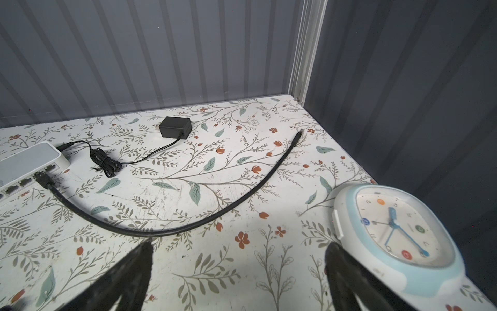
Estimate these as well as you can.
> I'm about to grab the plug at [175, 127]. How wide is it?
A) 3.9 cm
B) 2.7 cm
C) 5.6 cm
A)
